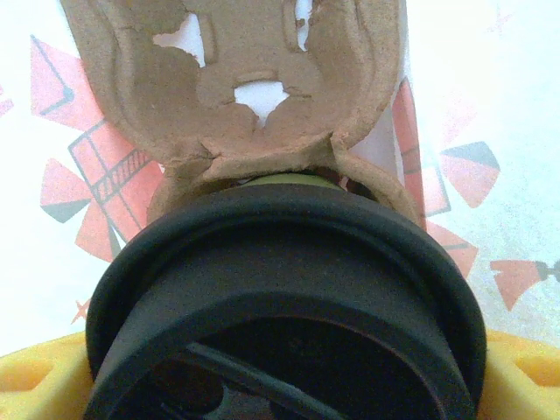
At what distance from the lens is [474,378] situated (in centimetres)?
7.0

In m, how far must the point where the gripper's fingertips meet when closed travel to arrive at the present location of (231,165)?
0.052

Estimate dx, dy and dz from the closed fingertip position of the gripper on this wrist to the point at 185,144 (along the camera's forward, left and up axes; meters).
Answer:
(0.025, 0.033, 0.058)

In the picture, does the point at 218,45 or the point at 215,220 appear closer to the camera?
the point at 215,220

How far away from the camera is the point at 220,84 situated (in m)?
0.125

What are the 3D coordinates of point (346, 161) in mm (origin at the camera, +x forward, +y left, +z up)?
(102, -21, 15)

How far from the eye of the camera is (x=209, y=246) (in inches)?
2.56

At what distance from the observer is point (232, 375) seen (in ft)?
0.202

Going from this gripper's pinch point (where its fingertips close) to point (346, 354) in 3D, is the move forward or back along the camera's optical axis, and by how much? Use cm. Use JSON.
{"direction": "back", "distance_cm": 2.4}

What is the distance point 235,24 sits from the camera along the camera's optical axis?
119 mm

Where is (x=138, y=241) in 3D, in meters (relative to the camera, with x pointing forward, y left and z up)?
(0.065, 0.026, -0.006)

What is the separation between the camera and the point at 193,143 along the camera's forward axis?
0.118m

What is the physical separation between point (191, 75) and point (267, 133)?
34 millimetres

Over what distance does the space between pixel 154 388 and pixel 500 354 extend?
70 millimetres

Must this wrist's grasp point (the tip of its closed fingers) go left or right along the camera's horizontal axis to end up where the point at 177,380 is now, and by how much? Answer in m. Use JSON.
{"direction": "left", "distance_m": 0.022}

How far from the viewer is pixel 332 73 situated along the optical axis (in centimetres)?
11.6

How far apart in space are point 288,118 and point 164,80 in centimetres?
4.5

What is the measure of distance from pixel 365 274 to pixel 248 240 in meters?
0.022

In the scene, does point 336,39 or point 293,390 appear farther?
point 336,39

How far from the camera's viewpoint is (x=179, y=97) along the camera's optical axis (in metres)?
0.123

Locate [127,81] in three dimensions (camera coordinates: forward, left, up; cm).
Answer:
(11.4, 5.0, 4.3)

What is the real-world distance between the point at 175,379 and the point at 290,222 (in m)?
0.040

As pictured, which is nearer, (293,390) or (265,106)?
(293,390)

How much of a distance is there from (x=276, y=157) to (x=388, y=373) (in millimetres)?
64

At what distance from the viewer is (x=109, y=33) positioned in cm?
11.0
